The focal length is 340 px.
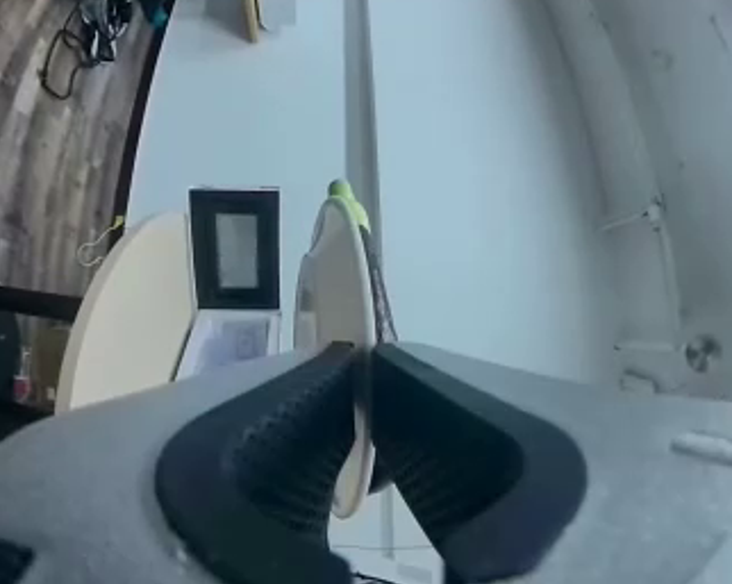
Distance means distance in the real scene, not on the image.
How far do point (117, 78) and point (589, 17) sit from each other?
3.32 meters

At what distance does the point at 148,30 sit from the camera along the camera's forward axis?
5.051 ft

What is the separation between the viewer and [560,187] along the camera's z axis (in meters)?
2.03

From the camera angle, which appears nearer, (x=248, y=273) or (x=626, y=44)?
(x=248, y=273)

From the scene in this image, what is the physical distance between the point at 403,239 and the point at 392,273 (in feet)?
0.63

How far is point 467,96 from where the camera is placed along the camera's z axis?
6.222 ft

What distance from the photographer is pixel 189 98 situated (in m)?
1.70

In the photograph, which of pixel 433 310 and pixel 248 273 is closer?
pixel 248 273

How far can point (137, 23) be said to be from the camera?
4.545ft

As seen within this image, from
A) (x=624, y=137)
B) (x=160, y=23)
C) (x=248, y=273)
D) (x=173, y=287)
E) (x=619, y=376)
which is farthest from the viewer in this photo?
(x=619, y=376)

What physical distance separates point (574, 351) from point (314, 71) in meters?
2.42

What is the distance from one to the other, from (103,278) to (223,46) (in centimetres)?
204.3

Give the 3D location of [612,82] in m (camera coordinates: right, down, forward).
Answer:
(1.790, -1.338, 1.801)

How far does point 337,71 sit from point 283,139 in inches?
23.95

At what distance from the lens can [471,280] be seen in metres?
1.89

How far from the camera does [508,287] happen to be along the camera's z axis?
1.94 m

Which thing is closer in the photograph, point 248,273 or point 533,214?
point 248,273

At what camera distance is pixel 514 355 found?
195.0 centimetres

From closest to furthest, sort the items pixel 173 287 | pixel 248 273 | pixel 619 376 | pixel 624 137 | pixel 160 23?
pixel 173 287 → pixel 248 273 → pixel 160 23 → pixel 624 137 → pixel 619 376

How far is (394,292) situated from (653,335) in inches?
66.02

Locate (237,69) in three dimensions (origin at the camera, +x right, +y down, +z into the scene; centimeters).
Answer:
(-82.8, -134.8, 174.5)

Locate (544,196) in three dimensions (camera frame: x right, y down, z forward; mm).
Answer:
(1150, -554, 1998)

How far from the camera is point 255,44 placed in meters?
1.76
